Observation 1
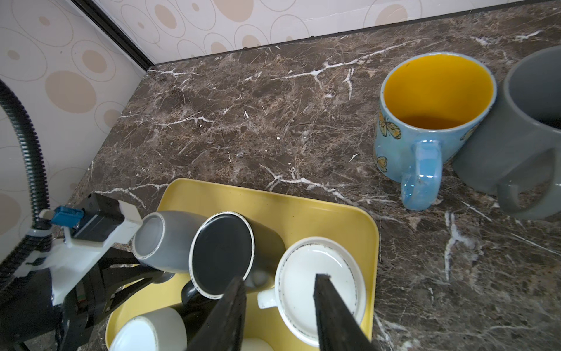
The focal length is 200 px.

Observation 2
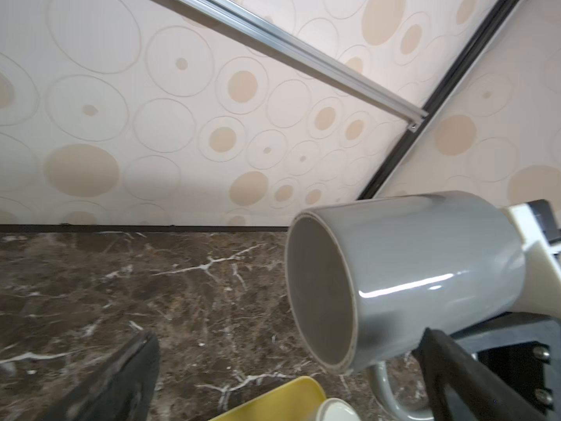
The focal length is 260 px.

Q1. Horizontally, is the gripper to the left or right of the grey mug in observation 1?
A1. right

